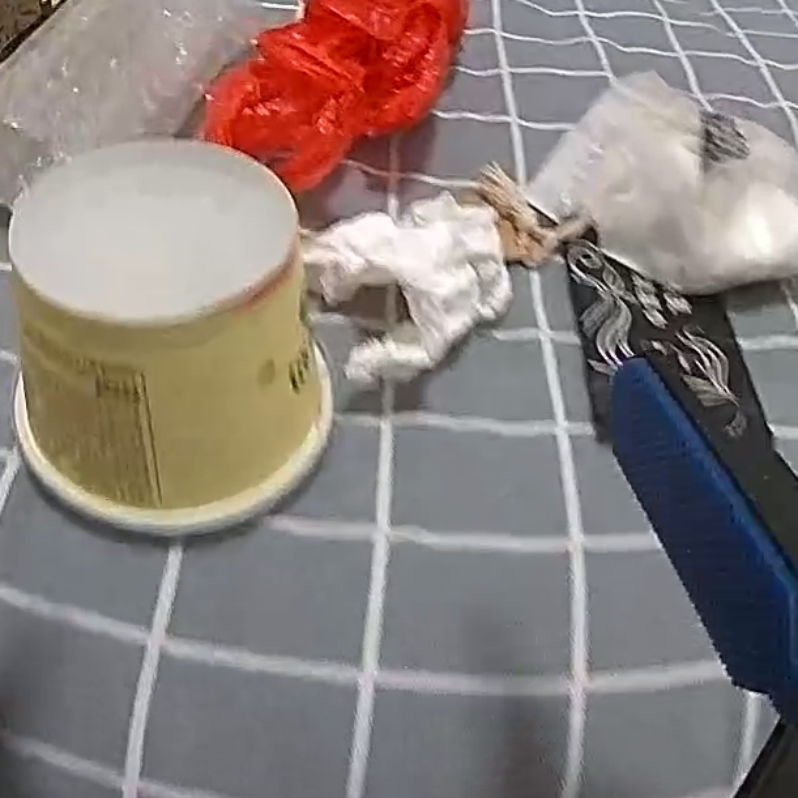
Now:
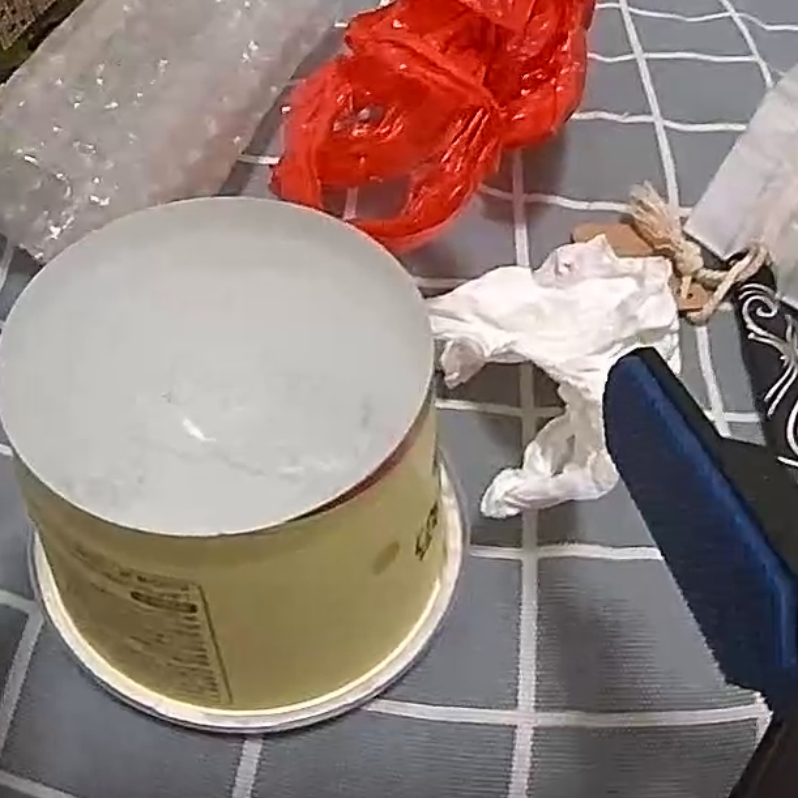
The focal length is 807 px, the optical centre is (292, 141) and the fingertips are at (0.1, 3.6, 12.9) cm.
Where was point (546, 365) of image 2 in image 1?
[399, 280]
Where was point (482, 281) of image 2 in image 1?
[353, 222]
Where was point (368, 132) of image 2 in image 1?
[269, 111]
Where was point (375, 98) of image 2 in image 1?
[276, 89]
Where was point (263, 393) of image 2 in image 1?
[174, 284]
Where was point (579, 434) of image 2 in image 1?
[422, 329]
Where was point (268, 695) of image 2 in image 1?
[186, 499]
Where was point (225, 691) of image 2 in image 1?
[153, 493]
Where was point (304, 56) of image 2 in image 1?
[225, 63]
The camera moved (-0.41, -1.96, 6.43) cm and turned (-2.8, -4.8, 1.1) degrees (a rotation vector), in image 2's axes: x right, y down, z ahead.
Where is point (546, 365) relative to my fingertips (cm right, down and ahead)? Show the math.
Same point in image 1: (399, 280)
Lens distortion: too large to triangulate
Depth by eye ≈ 15.3 cm
Right of the camera ≈ 5.1 cm
Down from the camera ≈ 4.5 cm
From the fingertips = (right, down, depth) - fingertips = (5.1, 4.5, 15.3) - (0.1, 3.6, 12.9) = (5.0, 0.9, 2.4) cm
Between the fingers? no
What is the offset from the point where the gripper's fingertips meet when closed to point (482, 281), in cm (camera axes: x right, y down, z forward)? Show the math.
Same point in image 1: (353, 222)
Lens distortion: small
Corrected for the turn = (353, 222) rotated by (2.8, 4.8, -1.1) degrees = (422, 181)
Parallax in y = 181 - 281 = -100 px
Pixels from centre = 181 - 141 = 40 px
Depth = (focal length × move down - pixels from centre × move ahead) / parallax = (807 × (-1.96) - 40 × 6.43) / (-100) = (-1581.72 - 257.2) / (-100) = -1838.92 / (-100) = 18.4 cm
Right of the camera ≈ 4.5 cm
Down from the camera ≈ 3.3 cm
From the fingertips = (right, down, depth) - fingertips = (4.5, 3.3, 18.4) - (0.1, 3.6, 12.9) = (4.4, -0.3, 5.5) cm
Between the fingers? no
